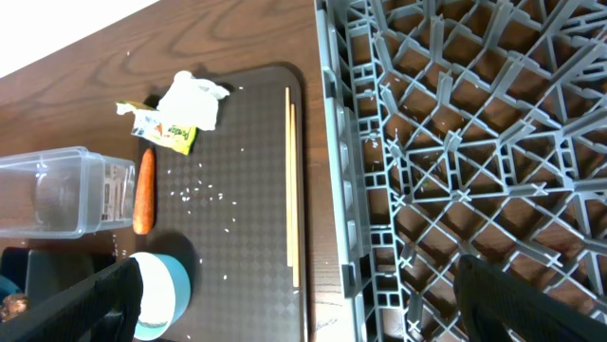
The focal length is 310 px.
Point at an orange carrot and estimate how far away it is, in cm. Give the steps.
Pixel: (144, 198)
Endpoints: (143, 234), (144, 153)
Span in pixels = √((144 − 143)² + (234 − 153)²) = 81 px
Actual span ≈ 13.0 cm
Depth = focal length × actual span ÷ span in pixels = 310 × 13.0 ÷ 81 = 49.8 cm
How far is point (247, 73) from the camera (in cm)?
45.7
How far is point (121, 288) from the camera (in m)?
0.082
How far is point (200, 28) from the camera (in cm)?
50.7
